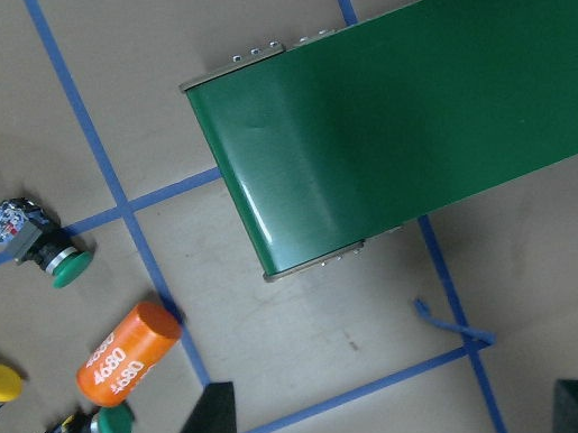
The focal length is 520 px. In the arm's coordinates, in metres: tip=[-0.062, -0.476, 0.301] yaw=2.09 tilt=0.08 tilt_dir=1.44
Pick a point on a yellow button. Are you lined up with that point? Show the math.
Yellow button: pixel (8, 383)
Where the gripper would land: (354, 229)
Error right in the image ≈ -0.300 m
Error up in the image ≈ -0.144 m
Image right, in the arm's axes = (cos(yaw), sin(yaw)) = (cos(2.09), sin(2.09)) = (-0.496, 0.868)
Image up, in the arm's axes = (-sin(yaw), cos(yaw)) = (-0.868, -0.496)
Move = error right * image right + error up * image up = -0.300 * (-0.496, 0.868) + (-0.144) * (-0.868, -0.496) = (0.274, -0.189) m
Goal = tip + move = (-0.062, -0.476) + (0.274, -0.189) = (0.212, -0.665) m
Distance to move = sqrt(0.274^2 + (-0.189)^2) = 0.333 m
Lined up (within 0.02 m)? 0.333 >= 0.02, so no
